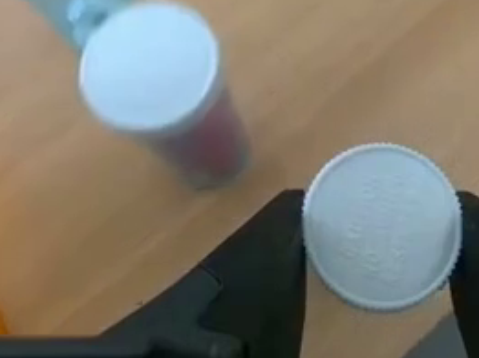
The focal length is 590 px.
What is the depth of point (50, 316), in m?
0.15
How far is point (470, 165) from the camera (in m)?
0.17
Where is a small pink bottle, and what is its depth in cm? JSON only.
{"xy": [383, 227], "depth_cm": 9.5}
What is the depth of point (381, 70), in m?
0.18
